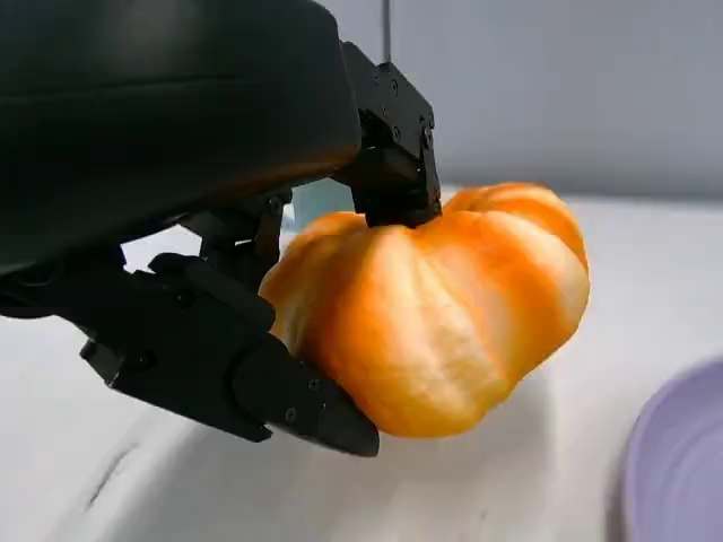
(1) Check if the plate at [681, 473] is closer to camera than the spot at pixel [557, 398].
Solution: Yes.
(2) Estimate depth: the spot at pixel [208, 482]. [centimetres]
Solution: 17.9
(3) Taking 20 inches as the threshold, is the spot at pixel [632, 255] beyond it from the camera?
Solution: No.
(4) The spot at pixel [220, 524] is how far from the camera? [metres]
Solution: 0.164
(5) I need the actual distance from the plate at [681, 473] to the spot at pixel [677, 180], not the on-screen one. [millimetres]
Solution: 304
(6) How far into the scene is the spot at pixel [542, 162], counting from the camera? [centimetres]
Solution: 40.8
